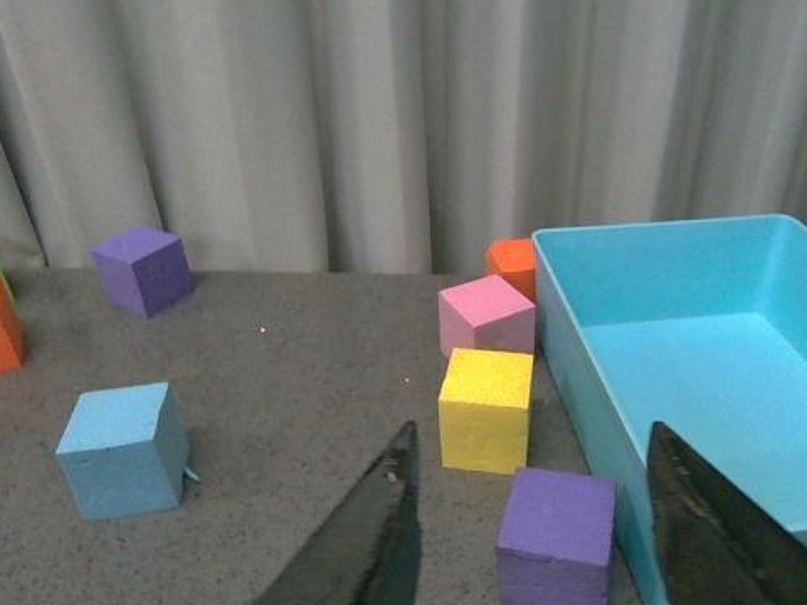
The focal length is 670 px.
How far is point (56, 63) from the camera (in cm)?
59.3
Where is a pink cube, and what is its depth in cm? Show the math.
Location: (485, 315)
Opposite edges: (439, 318), (534, 312)
Size in pixels = sqrt((534 - 439)^2 + (318 - 312)^2) = 95 px
Actual size ≈ 8.0 cm
Distance from the camera = focal length * actual size / size in pixels = 670 * 8.0 / 95 = 56.4 cm
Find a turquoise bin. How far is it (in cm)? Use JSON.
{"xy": [735, 331], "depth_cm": 61.3}
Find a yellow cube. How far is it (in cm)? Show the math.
Location: (485, 402)
Opposite edges: (480, 470), (488, 349)
Size in pixels = sqrt((488 - 480)^2 + (470 - 349)^2) = 121 px
Actual size ≈ 8.3 cm
Distance from the camera = focal length * actual size / size in pixels = 670 * 8.3 / 121 = 46.0 cm
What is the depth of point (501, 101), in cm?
64.3
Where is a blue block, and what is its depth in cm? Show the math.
Location: (121, 449)
Opposite edges: (58, 460), (188, 442)
Size in pixels = sqrt((188 - 58)^2 + (460 - 442)^2) = 131 px
Actual size ≈ 8.5 cm
Distance from the camera = focal length * actual size / size in pixels = 670 * 8.5 / 131 = 43.5 cm
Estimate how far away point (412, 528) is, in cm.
8.7
